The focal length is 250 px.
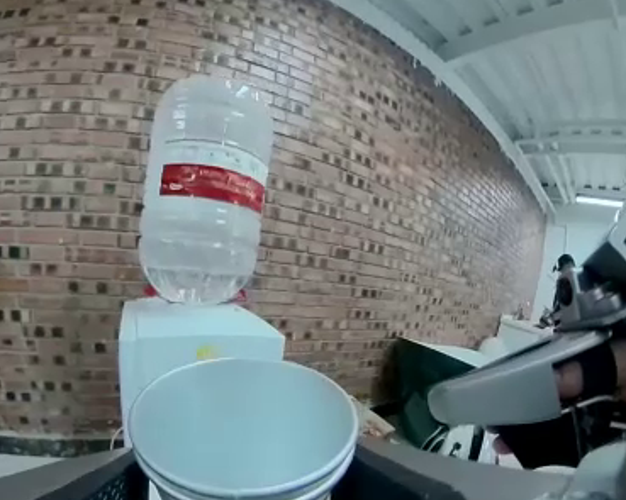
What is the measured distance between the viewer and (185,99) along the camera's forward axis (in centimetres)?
39.2

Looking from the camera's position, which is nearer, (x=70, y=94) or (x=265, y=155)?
(x=265, y=155)

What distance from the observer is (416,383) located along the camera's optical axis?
1333mm

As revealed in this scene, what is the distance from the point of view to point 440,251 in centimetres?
176.4

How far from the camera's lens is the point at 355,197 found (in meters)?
1.294

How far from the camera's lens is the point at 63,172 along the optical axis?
0.603 metres

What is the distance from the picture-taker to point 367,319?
55.15 inches

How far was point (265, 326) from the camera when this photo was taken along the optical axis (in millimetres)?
473

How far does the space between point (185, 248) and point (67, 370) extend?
82.2 cm

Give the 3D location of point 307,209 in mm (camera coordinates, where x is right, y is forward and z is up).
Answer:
(-19, 1143, 174)

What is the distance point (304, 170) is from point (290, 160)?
2.88 inches

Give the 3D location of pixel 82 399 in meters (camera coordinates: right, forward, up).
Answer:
(-0.857, 0.597, -0.549)

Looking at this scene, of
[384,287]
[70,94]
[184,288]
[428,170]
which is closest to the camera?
[184,288]

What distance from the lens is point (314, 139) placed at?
3.778 feet

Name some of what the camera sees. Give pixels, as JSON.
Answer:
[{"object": "white cup", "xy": [241, 470]}]

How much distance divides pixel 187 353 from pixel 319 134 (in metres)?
1.093

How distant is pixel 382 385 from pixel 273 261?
114.4 cm

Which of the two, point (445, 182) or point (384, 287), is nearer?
point (384, 287)
